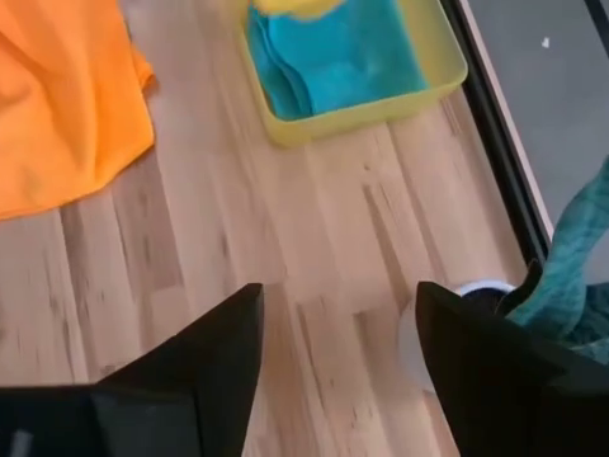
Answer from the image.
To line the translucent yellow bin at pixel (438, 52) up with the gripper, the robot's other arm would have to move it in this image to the left.
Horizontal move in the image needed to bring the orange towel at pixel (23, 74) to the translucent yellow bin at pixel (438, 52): right.
